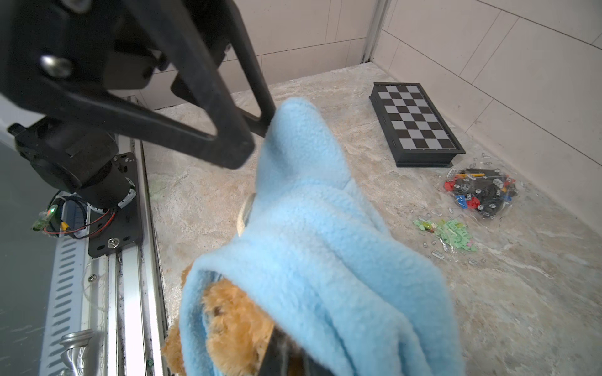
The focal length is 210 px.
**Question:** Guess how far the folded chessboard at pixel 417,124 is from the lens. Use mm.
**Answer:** 469

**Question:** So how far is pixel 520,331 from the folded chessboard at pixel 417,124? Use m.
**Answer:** 0.374

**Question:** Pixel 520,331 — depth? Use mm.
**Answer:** 293

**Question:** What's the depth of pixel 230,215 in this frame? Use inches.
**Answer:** 14.7

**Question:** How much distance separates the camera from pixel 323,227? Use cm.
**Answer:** 8.4

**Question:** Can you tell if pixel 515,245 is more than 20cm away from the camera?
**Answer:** yes

